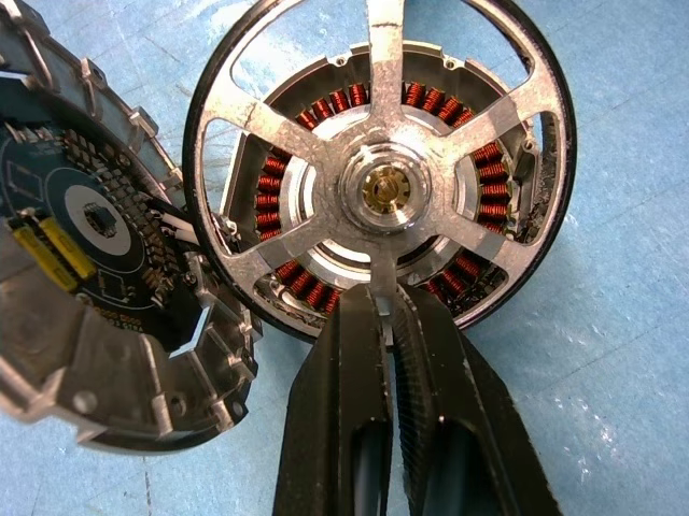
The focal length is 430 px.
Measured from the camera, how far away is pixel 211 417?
0.252 ft

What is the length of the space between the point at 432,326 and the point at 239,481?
0.105 m

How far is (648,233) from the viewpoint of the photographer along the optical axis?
0.132m

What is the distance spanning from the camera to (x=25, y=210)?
6.9 centimetres

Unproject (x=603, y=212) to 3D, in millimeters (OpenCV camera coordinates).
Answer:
(82, -16, 136)

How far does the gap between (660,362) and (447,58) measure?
0.351 feet

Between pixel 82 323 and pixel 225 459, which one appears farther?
pixel 225 459

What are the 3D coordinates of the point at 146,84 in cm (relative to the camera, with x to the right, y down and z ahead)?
(-9.0, -8.0, 18.7)

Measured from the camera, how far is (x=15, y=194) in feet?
0.227

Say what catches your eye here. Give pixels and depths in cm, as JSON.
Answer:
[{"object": "rotor", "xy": [379, 173], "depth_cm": 8.9}, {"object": "dark circuit board", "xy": [65, 231], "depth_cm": 7.6}]

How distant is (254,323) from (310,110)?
0.225 feet

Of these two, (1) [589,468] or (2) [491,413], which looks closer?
(2) [491,413]

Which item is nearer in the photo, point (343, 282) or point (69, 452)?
point (343, 282)

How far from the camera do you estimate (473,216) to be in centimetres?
11.4

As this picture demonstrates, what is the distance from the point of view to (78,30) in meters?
0.203

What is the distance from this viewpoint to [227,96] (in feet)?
0.276

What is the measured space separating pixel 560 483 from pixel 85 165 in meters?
0.150

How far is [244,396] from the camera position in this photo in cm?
9.0
